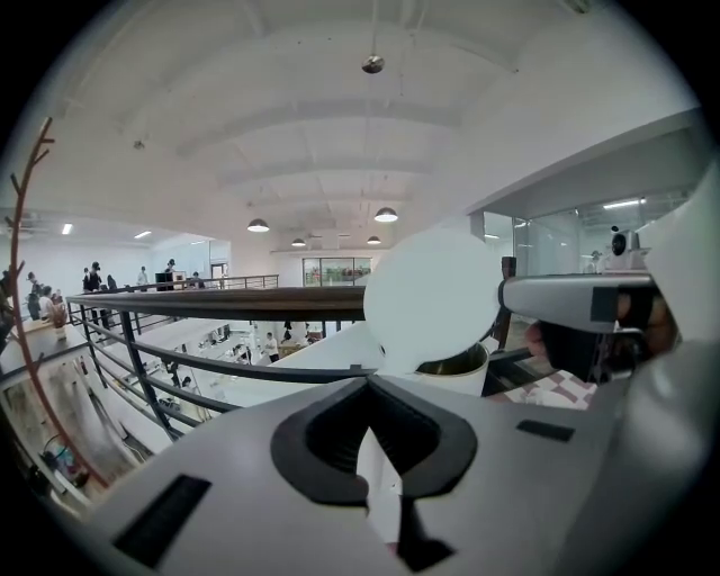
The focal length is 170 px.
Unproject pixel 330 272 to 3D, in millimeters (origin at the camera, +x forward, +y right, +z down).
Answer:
(5685, -1117, -633)

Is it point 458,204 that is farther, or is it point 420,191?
point 420,191

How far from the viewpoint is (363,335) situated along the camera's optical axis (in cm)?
201.4

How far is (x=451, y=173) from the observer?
103.42 inches

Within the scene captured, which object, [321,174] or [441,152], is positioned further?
[321,174]

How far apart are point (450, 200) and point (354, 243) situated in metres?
3.367

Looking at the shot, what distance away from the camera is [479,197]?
2.086 m

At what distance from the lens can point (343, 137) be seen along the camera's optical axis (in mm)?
2574

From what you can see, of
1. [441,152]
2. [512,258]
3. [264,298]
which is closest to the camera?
[264,298]

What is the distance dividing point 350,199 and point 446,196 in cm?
276.9

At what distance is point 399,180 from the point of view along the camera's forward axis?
3.873 m

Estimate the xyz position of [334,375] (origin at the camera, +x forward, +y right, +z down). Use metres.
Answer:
(0.419, -0.075, 0.221)

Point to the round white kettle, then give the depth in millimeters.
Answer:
(452, 377), 138 millimeters

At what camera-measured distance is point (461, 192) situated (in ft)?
8.180

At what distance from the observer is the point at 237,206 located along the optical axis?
3928 millimetres

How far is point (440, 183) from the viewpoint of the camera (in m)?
3.091

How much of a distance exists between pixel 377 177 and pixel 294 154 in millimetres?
2029

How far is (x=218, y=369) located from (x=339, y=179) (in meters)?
4.653
